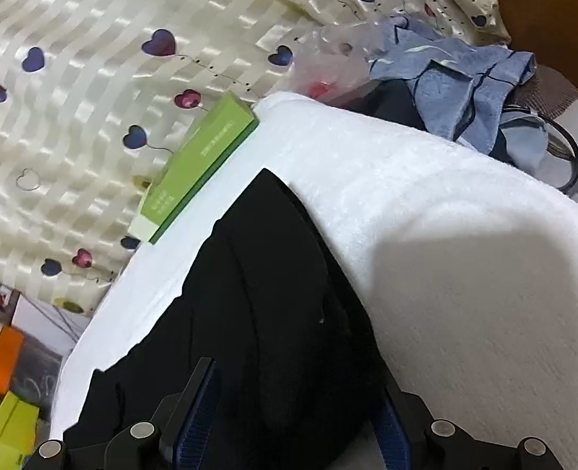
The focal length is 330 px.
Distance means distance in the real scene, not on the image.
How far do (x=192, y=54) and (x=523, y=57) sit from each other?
559 mm

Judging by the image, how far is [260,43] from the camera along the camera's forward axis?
0.545 m

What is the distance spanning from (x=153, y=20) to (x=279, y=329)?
587 mm

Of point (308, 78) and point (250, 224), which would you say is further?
point (308, 78)

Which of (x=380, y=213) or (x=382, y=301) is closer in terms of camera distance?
(x=382, y=301)

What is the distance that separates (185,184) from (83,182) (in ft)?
0.994

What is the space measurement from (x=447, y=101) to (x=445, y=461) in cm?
40.3

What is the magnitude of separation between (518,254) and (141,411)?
260 mm

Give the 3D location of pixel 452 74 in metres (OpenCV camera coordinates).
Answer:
(0.208, -0.216, 0.353)

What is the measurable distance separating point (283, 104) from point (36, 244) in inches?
21.89

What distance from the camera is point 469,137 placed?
1.116 feet

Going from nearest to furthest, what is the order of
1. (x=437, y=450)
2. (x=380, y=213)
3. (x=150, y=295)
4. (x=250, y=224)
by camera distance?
(x=437, y=450) < (x=380, y=213) < (x=250, y=224) < (x=150, y=295)

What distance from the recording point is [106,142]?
0.531 meters

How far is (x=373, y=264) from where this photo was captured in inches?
5.97

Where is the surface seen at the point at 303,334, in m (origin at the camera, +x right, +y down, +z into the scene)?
(0.006, 0.039, 0.125)

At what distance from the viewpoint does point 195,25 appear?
1.615ft

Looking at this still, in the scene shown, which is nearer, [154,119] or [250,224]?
[250,224]

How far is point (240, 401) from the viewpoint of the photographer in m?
0.131

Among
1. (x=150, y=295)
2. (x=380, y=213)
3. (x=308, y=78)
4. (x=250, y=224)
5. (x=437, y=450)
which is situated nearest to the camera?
(x=437, y=450)

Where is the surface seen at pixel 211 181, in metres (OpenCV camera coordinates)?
(-0.099, -0.070, 0.414)

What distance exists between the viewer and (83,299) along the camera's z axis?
59.1 centimetres

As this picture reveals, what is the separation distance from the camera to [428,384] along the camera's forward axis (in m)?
0.101

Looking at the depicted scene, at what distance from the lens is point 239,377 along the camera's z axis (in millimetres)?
140
